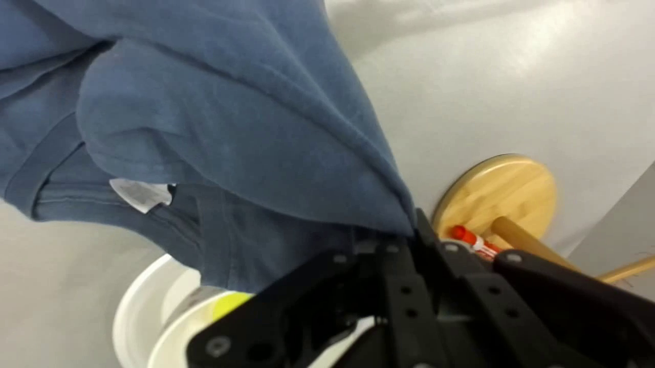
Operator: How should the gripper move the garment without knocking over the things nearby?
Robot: Lift it clear before moving sideways.
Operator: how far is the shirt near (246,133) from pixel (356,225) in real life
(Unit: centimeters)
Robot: 6.1 cm.
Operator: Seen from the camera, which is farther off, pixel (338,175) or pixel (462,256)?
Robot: Pixel (338,175).
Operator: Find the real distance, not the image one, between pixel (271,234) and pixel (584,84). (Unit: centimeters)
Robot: 39.4 cm.
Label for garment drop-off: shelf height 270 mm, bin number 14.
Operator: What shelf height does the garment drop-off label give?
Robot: The label gives a shelf height of 270 mm.
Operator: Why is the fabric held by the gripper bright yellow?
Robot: The fabric held by the gripper is blue, not yellow.
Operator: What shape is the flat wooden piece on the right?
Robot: Round, like a disc.
